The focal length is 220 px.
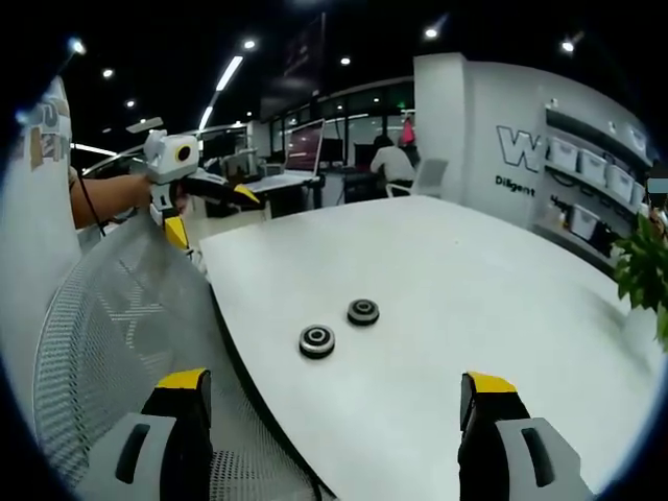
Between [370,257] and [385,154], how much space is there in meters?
1.789

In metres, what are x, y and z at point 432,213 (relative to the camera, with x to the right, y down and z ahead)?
(0.395, -0.212, 0.830)

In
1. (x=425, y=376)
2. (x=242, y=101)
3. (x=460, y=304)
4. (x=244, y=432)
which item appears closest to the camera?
(x=244, y=432)

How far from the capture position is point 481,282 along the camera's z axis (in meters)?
0.382

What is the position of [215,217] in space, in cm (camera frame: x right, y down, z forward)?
(-217.5, -84.9, 347.1)

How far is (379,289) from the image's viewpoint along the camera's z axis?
1.197 ft

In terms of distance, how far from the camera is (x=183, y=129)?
11.326ft

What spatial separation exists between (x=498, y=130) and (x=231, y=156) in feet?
13.506

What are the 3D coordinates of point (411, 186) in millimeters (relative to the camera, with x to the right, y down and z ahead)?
(729, -764, 1959)

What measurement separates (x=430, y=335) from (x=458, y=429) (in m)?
0.139

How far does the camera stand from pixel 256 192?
2.270 feet

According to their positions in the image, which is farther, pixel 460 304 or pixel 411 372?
pixel 460 304

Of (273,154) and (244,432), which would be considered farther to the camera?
(273,154)

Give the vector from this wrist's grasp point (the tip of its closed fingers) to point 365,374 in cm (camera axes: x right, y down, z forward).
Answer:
(2.8, 5.9, 9.5)

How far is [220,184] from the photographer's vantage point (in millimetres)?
278

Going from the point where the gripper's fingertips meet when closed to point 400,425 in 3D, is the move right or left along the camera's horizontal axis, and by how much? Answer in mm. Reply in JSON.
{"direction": "right", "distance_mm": 57}

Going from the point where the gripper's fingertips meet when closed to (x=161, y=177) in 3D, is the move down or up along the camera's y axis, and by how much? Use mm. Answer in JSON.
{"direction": "up", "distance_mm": 182}

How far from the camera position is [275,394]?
0.638 ft

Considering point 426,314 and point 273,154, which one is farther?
point 273,154

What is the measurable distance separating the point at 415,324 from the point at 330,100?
4.909m

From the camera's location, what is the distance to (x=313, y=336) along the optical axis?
0.807 ft

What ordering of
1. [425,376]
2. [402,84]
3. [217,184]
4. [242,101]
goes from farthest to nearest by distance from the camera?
[242,101] → [402,84] → [217,184] → [425,376]

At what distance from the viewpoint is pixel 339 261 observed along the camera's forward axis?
17.68 inches

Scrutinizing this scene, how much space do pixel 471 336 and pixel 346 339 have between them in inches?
7.08

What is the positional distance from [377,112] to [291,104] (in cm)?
337.1

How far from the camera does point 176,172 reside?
0.772ft

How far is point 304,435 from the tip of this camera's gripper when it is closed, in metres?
0.105
